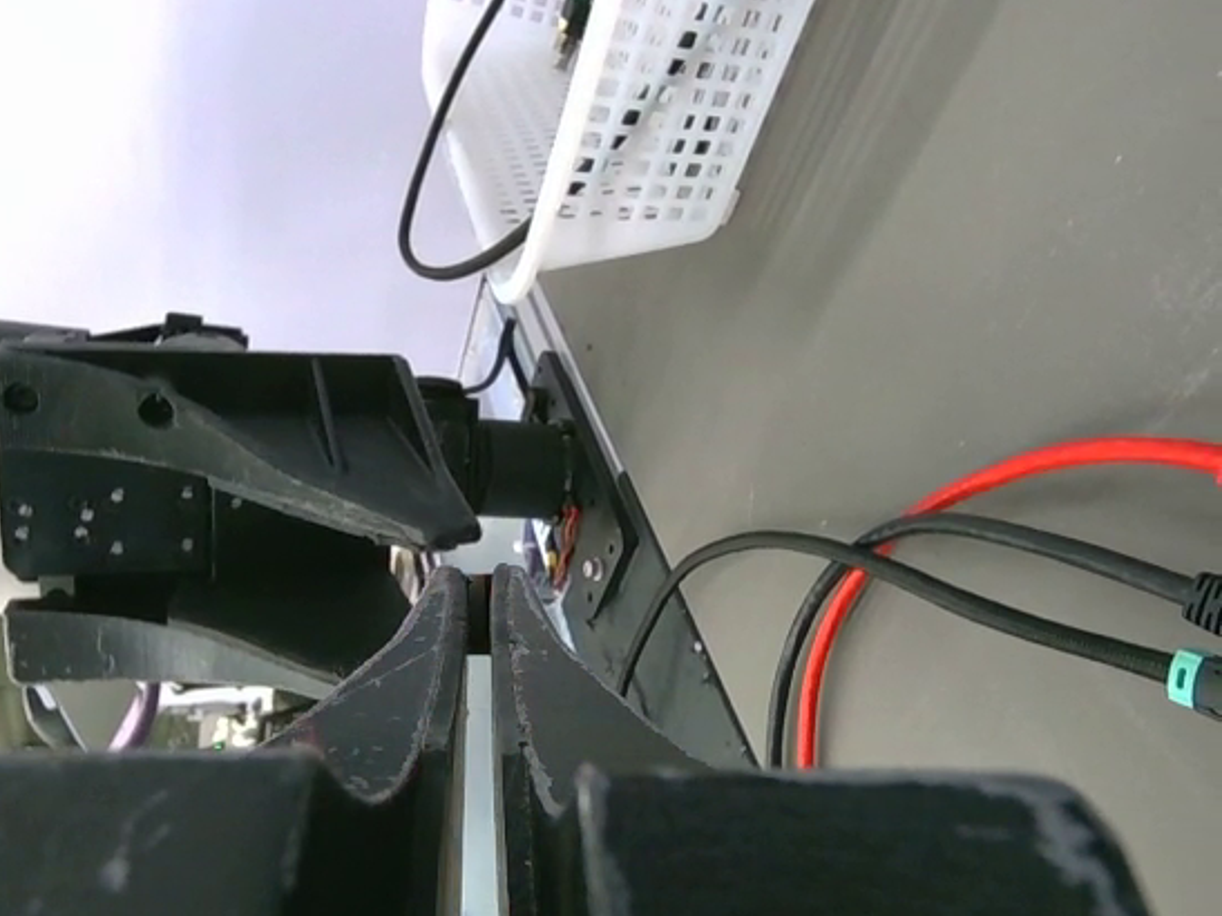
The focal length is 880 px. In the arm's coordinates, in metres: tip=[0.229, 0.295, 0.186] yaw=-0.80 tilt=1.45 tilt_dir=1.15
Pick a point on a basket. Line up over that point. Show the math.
Basket: at (624, 153)
Spot straight below the gripper: (1188, 622)
Error right in the image ≈ -0.126 m
Error up in the image ≈ 0.199 m
Image right, in the arm's axes = (cos(yaw), sin(yaw)) = (cos(-0.80), sin(-0.80)) = (0.697, -0.717)
Image up, in the arm's axes = (-sin(yaw), cos(yaw)) = (0.717, 0.697)
Move = error right × image right + error up × image up = -0.126 × (0.697, -0.717) + 0.199 × (0.717, 0.697) = (0.055, 0.229) m
New position = tip + move = (0.229, 0.295) + (0.055, 0.229) = (0.284, 0.524) m
Length of the move = √(0.055² + 0.229²) = 0.236 m
Lined up already (within 0.02 m)? 0.236 ≥ 0.02, so no
